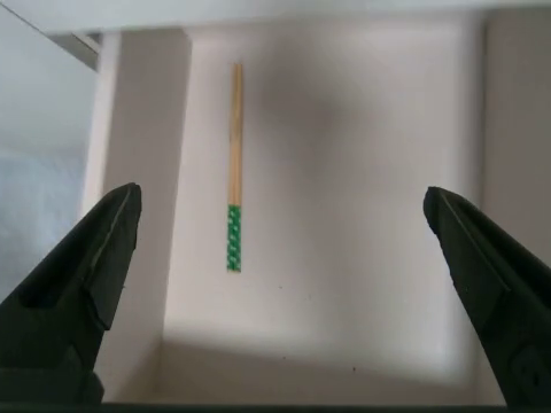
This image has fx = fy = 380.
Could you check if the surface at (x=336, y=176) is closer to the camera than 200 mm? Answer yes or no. No
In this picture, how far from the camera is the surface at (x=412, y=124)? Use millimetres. Approximately 398 mm
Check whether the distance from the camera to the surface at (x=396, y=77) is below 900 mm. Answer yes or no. Yes
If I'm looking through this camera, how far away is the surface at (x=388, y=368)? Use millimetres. Approximately 380 mm
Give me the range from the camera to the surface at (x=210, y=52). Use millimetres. Approximately 428 mm
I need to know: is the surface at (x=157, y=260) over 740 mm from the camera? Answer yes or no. No
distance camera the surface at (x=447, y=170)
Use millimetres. Approximately 389 mm
